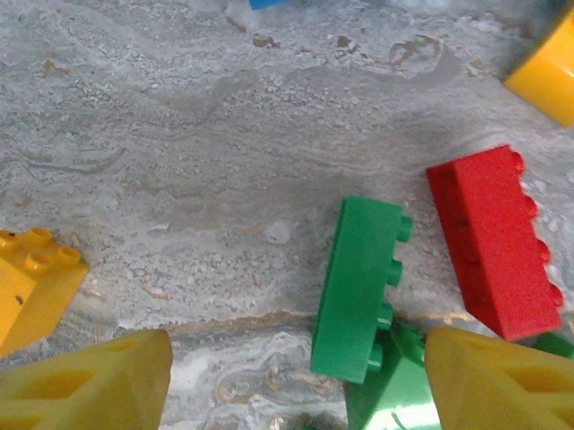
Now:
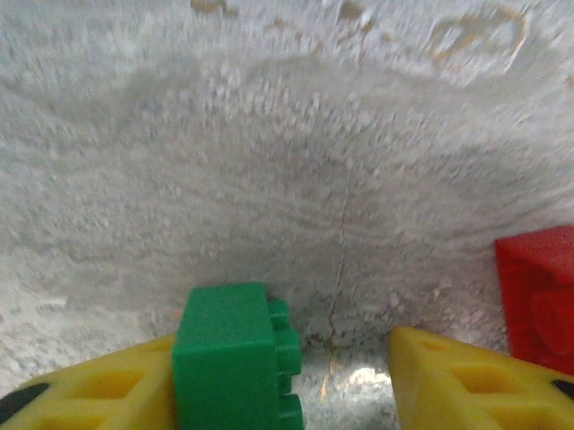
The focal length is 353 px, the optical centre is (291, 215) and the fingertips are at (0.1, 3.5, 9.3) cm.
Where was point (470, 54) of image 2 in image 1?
[412, 61]
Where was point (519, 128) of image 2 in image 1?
[445, 101]
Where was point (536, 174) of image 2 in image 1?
[458, 126]
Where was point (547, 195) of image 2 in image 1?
[466, 139]
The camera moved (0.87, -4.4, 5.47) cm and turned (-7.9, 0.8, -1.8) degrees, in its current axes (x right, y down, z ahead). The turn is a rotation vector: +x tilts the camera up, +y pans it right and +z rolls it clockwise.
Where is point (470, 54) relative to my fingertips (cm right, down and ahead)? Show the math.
Same point in image 1: (412, 61)
Lens distortion: small
With the camera's turn undone = (412, 61) rotated by (7.9, -0.8, 1.8) degrees = (421, 4)
Parallax in y = 4 - 54 = -50 px
Pixels from centre = 4 - 215 = -211 px
Depth = (focal length * move down - pixels from centre * move ahead) / parallax = (353 * (-4.4) - (-211) * 5.47) / (-50) = (-1553.2 - (-1154.17)) / (-50) = -399.03 / (-50) = 8.0 cm
Right of the camera = (x - centre x) * depth / focal length = (470 - 291) * 8.0 / 353 = 4.1 cm
Down from the camera = (y - centre y) * depth / focal length = (54 - 215) * 8.0 / 353 = -3.6 cm
From the fingertips = (right, down, depth) - fingertips = (4.1, -3.6, 8.0) - (0.1, 3.5, 9.3) = (4.0, -7.1, -1.3) cm
If I closed now, would that point be between the fingertips? no
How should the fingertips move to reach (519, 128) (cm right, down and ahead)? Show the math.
Same point in image 1: (445, 101)
Lens distortion: small
With the camera's turn undone = (445, 101) rotated by (7.9, -0.8, 1.8) degrees = (452, 51)
Parallax in y = 51 - 128 = -77 px
Pixels from centre = 51 - 215 = -164 px
Depth = (focal length * move down - pixels from centre * move ahead) / parallax = (353 * (-4.4) - (-164) * 5.47) / (-77) = (-1553.2 - (-897.08)) / (-77) = -656.12 / (-77) = 8.5 cm
Right of the camera = (x - centre x) * depth / focal length = (519 - 291) * 8.5 / 353 = 5.5 cm
Down from the camera = (y - centre y) * depth / focal length = (128 - 215) * 8.5 / 353 = -2.1 cm
From the fingertips = (right, down, depth) - fingertips = (5.5, -2.1, 8.5) - (0.1, 3.5, 9.3) = (5.4, -5.6, -0.8) cm
If I closed now, would that point be between the fingertips? no
